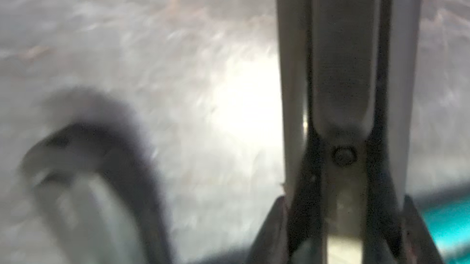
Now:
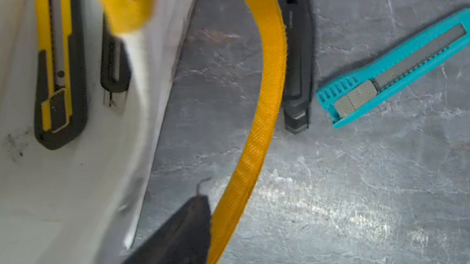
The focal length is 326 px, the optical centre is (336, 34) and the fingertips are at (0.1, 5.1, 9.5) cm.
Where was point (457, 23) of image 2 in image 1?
out of view
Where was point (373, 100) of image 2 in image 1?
out of view
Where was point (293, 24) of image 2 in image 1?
[81, 223]
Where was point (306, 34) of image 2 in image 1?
[117, 228]
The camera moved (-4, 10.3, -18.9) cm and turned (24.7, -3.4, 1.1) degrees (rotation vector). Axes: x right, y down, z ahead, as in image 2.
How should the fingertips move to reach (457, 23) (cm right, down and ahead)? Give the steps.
In image 1: out of view, so can't triangulate
Depth by eye ≈ 25.8 cm
Right of the camera = (x - centre x) × depth / focal length = (457 - 336) × 25.8 / 326 = 9.6 cm
Down from the camera = (y - centre y) × depth / focal length = (23 - 34) × 25.8 / 326 = -0.9 cm
Offset = (right, down, depth) - fingertips = (9.6, -0.9, 25.8) - (0.1, 5.1, 9.5) = (9.5, -6.0, 16.3) cm
Between the fingers? no
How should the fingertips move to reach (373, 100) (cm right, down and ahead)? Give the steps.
In image 1: out of view, so can't triangulate
Depth by eye ≈ 25.9 cm
Right of the camera ≈ 2.9 cm
Down from the camera ≈ 4.9 cm
Offset = (right, down, depth) - fingertips = (2.9, 4.9, 25.9) - (0.1, 5.1, 9.5) = (2.8, -0.2, 16.4) cm
Between the fingers? no
